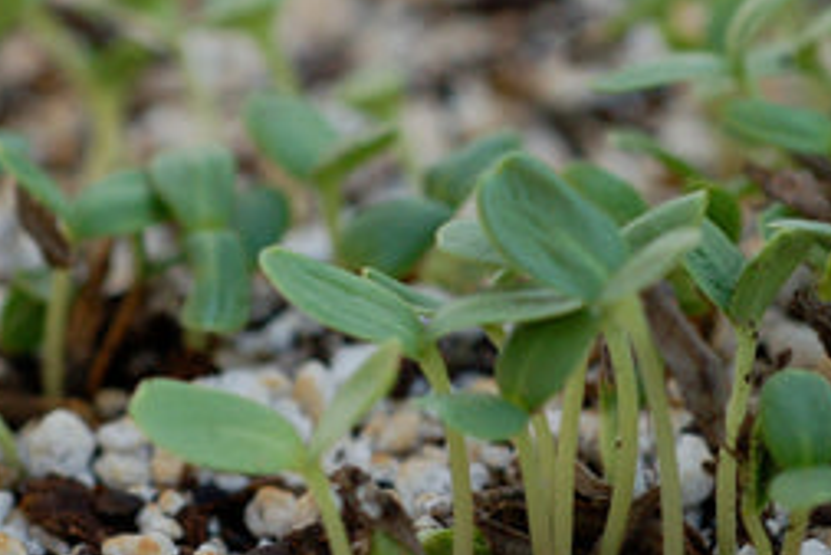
the pale green stem at 665,464 depth (from camera) = 31 centimeters
camera-to-green seedling sprout at 560,353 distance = 29 centimeters
camera range to the seedling at 277,451 = 29 centimeters
deeper of the green leaf at 218,428 and the spot at 133,474 = The spot at 133,474
the spot at 205,513 depth estimate = 34 centimeters
